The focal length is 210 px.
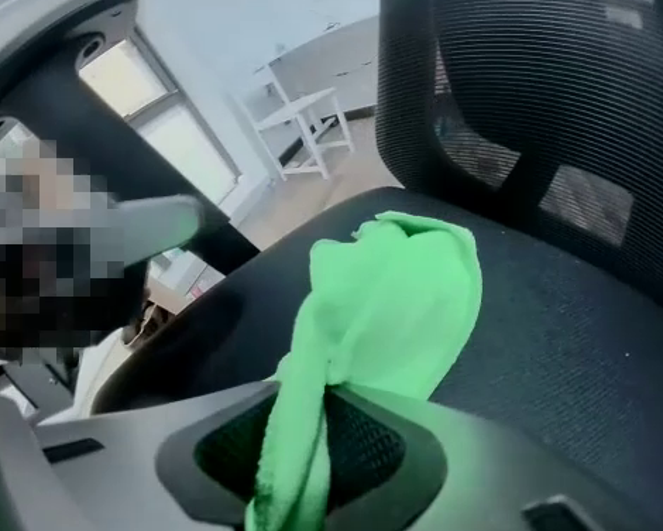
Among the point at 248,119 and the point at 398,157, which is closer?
the point at 398,157

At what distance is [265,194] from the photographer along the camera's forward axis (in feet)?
4.83

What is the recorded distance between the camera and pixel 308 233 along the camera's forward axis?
20.5 centimetres

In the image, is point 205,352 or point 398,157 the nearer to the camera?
point 205,352

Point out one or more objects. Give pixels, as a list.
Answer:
- black mesh chair seat (573, 345)
- soft bright green cloth (384, 333)

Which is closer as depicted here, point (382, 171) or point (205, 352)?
point (205, 352)

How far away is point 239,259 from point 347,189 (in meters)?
1.02

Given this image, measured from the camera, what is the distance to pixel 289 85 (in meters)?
1.43

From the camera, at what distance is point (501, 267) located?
141 millimetres

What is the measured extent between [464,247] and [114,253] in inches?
7.16

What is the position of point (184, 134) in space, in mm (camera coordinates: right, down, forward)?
(-1021, -960, 1176)

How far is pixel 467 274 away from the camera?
0.388 ft

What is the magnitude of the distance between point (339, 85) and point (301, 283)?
2167 millimetres

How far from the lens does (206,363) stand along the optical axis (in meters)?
0.13

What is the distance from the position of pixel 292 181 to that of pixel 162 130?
989 mm

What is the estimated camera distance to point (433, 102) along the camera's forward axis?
0.17 m

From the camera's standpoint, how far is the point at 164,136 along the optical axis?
1063 mm

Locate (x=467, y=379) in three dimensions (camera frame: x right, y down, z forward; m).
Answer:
(0.078, 0.062, 0.101)
